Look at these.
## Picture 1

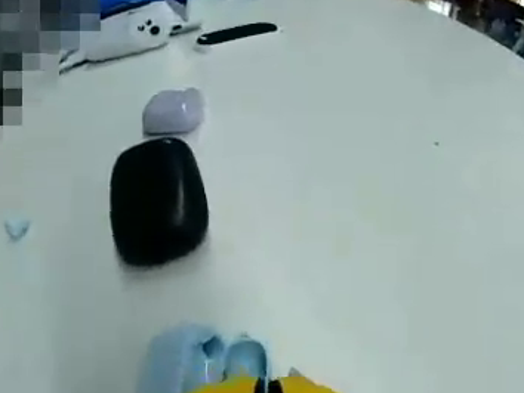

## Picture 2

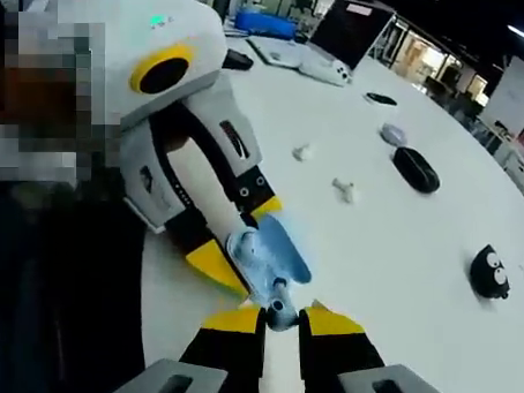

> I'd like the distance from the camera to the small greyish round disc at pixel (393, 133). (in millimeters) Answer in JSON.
{"value_mm": 376}
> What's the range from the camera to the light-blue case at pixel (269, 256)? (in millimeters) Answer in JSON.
{"value_mm": 134}
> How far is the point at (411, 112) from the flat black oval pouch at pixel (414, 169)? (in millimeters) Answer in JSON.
{"value_mm": 426}
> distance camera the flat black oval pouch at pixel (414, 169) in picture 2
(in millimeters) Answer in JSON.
{"value_mm": 303}
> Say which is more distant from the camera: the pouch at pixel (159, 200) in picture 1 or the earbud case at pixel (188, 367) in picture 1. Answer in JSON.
{"value": "pouch"}
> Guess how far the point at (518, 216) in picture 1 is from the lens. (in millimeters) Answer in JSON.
{"value_mm": 178}
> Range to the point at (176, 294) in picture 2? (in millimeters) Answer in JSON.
{"value_mm": 148}
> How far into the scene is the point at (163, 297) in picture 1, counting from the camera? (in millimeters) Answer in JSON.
{"value_mm": 148}
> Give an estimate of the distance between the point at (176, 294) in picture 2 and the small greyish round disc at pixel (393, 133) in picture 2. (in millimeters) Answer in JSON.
{"value_mm": 408}
